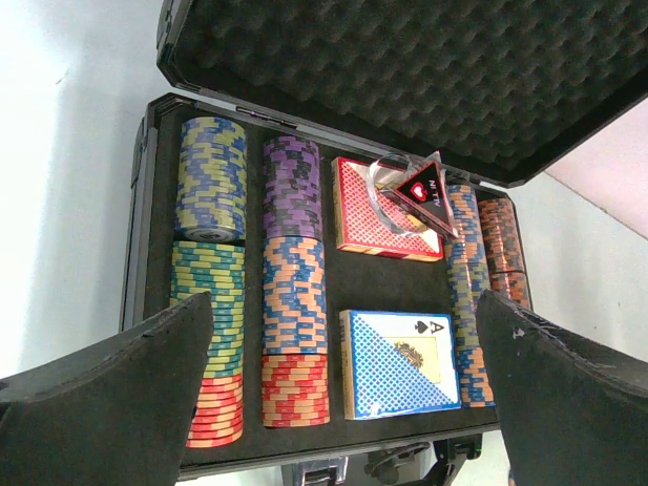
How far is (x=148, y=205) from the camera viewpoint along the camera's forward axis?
0.799 ft

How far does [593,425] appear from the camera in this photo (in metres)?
0.076

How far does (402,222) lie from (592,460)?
0.252 meters

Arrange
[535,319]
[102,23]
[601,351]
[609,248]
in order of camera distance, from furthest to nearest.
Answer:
[609,248] → [102,23] → [535,319] → [601,351]

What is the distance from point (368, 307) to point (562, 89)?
23.3 cm

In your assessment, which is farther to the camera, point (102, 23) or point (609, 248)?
point (609, 248)

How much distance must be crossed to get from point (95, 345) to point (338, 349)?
7.44 inches

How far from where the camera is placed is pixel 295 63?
0.288 m

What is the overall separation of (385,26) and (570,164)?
405mm

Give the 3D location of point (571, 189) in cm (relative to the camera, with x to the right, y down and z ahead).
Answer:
(34.8, -7.5, 61.4)

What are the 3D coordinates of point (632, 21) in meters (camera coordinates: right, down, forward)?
(0.212, -0.152, 0.298)

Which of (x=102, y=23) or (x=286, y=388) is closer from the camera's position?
(x=286, y=388)

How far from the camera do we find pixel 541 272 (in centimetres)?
51.4

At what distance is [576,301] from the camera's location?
539 mm

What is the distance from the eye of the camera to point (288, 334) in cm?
25.0

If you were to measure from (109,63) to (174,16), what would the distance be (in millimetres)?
99

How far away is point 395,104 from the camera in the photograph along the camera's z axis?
334 millimetres

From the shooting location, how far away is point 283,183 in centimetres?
27.7

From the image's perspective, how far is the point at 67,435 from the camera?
0.244ft

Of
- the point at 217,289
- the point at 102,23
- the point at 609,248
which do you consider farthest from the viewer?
the point at 609,248

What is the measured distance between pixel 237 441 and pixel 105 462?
15.9cm

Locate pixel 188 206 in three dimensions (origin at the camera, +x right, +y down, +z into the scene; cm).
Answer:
(-7.2, -2.0, 24.5)

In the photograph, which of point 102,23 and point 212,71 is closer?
point 212,71
